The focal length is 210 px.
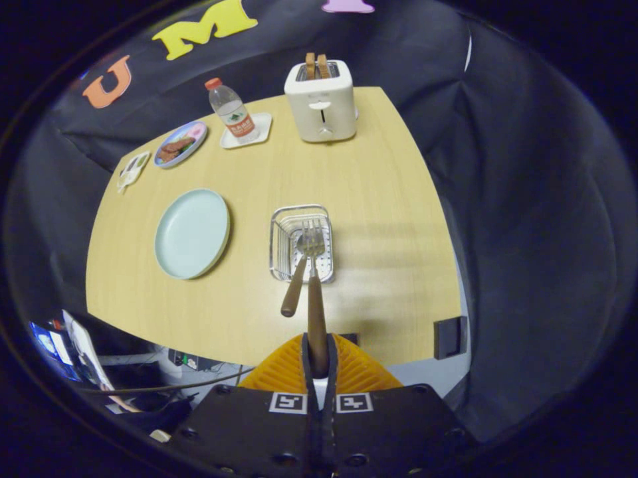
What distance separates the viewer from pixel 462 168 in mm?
719

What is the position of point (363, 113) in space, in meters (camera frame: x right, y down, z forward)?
(0.113, -0.370, 0.451)

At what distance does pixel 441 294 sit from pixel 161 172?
2.594 ft

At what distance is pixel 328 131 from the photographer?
0.37m

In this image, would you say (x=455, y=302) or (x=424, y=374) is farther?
(x=424, y=374)

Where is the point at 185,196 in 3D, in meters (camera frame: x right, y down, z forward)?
(-0.300, -0.112, 0.405)

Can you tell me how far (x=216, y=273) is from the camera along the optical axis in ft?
1.20

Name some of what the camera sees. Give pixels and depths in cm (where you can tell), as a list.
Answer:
- spoon (298, 279)
- counter (383, 220): 35.4 cm
- water bottle (231, 111)
- white toaster (321, 101): 29.8 cm
- plate (192, 232): 39.8 cm
- wire cutlery holder (301, 243)

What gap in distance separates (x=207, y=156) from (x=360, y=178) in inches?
16.00

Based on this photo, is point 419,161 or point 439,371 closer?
point 419,161

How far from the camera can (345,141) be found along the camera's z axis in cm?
42.3

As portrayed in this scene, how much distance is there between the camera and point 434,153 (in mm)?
878

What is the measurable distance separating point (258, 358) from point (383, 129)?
599 millimetres

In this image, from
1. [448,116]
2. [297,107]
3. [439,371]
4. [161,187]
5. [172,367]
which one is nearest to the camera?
[297,107]

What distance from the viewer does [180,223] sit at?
0.41m

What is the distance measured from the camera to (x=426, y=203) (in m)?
0.35

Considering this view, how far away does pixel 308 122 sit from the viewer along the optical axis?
0.36 metres

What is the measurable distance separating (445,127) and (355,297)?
3.049 feet
